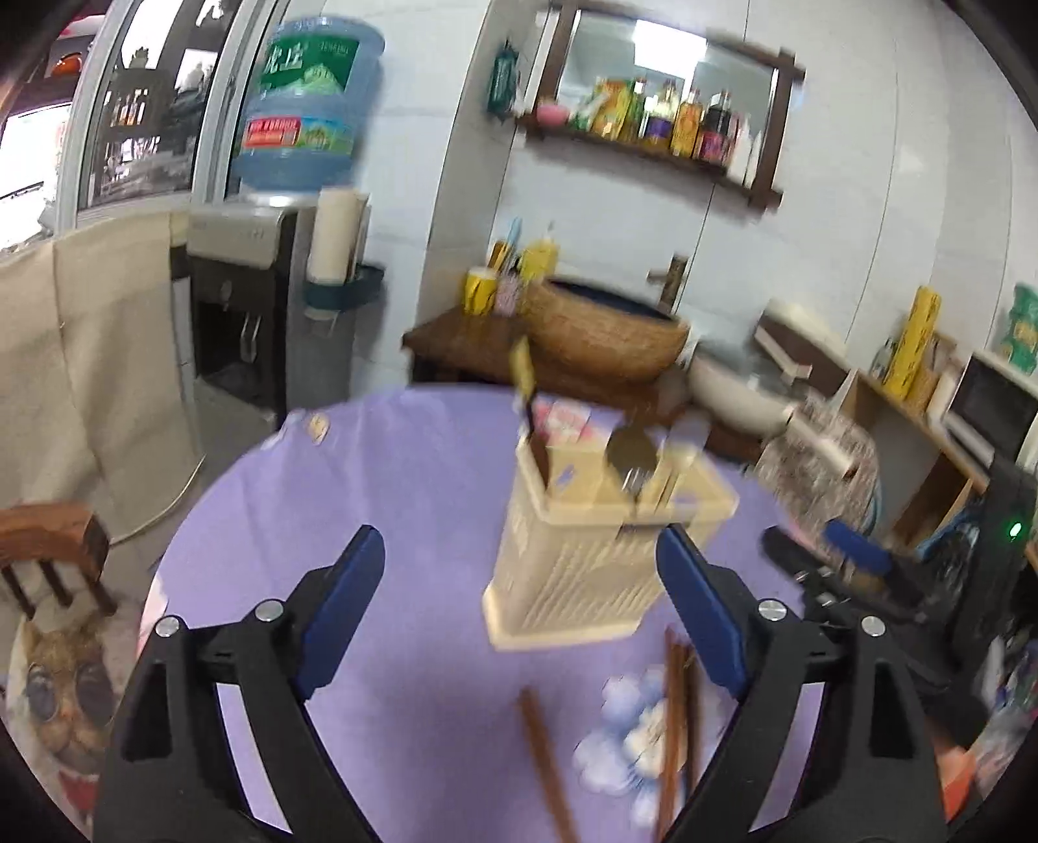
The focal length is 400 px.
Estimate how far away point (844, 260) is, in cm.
84.0
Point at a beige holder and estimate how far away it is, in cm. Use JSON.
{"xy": [575, 572], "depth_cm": 22.5}
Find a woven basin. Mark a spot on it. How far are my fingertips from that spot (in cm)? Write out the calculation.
Where the fingertips would meet: at (518, 524), depth ≈ 13.1 cm
Woven basin: at (596, 332), depth ≈ 72.8 cm
Forward = object depth - fingertip depth = 72.8 - 13.1 = 59.7 cm
Right of the fingertips ≈ 14.6 cm
Down from the fingertips ≈ -19.9 cm
Distance = √(forward² + right² + down²) = √(59.7² + 14.6² + (-19.9)²) = 64.6 cm
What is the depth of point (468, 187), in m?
0.823
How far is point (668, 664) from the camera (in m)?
0.271
